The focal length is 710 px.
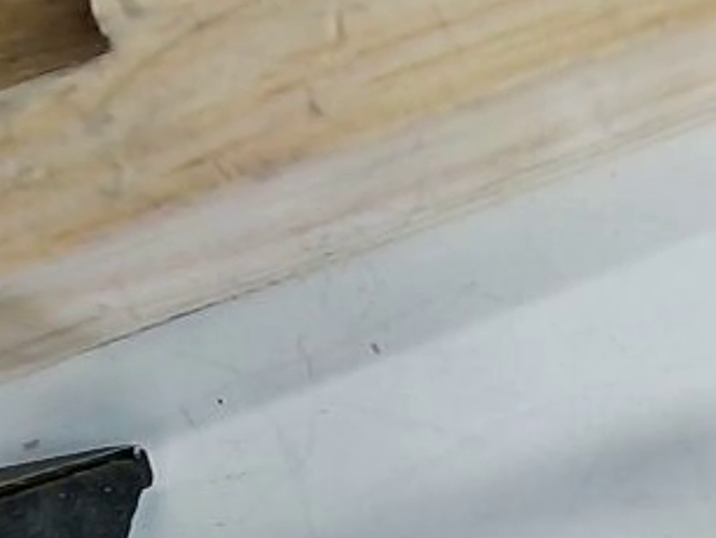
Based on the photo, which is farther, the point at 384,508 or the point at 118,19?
the point at 384,508

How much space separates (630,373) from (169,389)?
0.221 ft

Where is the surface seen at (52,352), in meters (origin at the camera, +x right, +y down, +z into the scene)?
(-0.040, 0.012, 0.104)

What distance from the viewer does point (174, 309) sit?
4.19 inches

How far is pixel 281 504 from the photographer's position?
10.0 cm

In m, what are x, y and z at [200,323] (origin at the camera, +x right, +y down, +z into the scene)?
(-0.022, 0.008, 0.109)

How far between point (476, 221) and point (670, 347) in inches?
1.41

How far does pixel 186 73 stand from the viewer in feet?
0.240

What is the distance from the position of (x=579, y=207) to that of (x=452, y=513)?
52 millimetres

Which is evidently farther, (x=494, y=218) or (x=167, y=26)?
(x=494, y=218)

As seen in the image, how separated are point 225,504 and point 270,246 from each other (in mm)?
36

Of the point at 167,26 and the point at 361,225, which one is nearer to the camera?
the point at 167,26

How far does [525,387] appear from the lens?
103 mm

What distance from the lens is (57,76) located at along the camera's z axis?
0.074 m

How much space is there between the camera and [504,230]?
0.111 meters

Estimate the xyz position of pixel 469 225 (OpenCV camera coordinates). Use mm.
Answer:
(17, -7, 112)

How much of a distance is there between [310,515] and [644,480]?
4.9cm

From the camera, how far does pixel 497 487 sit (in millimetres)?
98

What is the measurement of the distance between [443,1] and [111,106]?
1.25 inches

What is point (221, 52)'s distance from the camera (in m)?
0.073

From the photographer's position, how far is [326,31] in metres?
0.074
